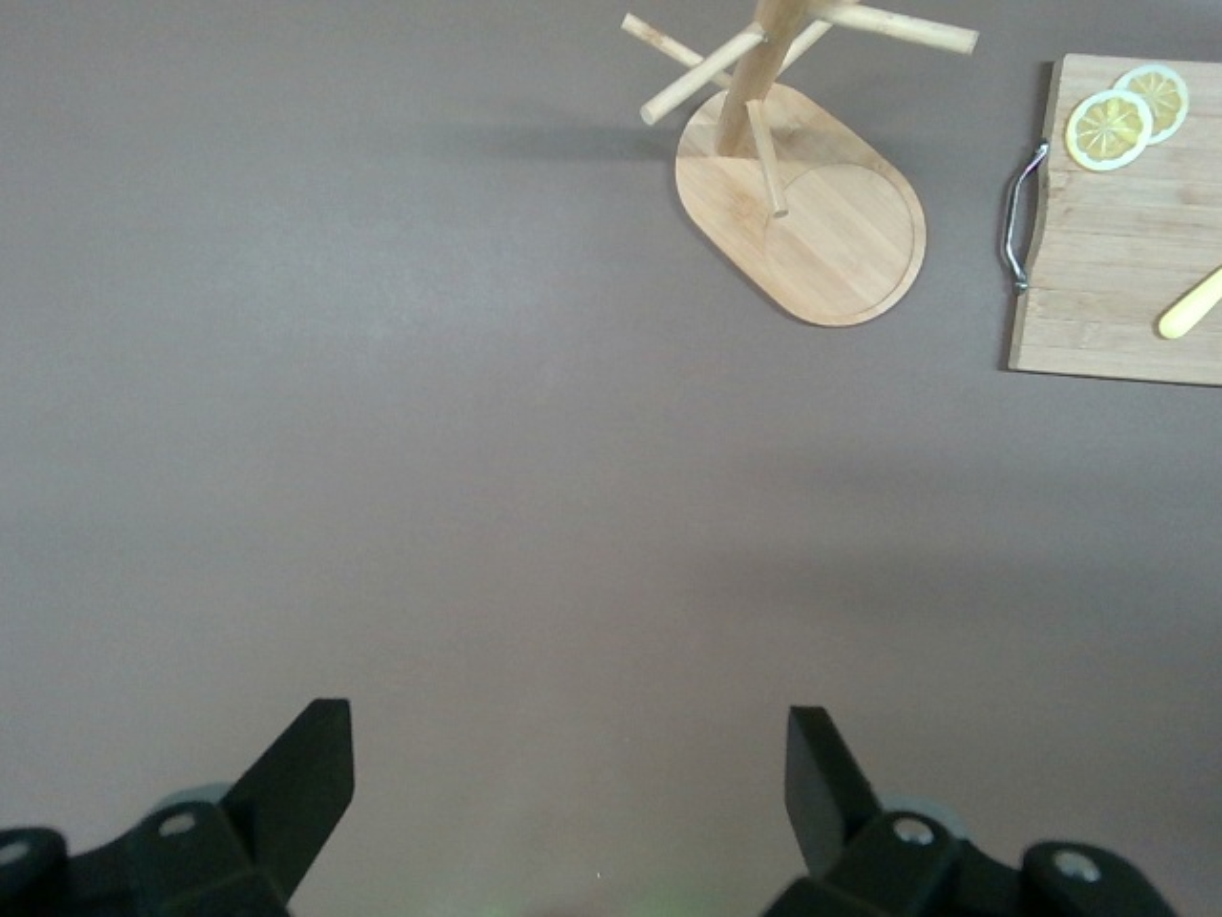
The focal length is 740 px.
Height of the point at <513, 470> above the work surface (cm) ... 0
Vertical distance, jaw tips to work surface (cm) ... 46
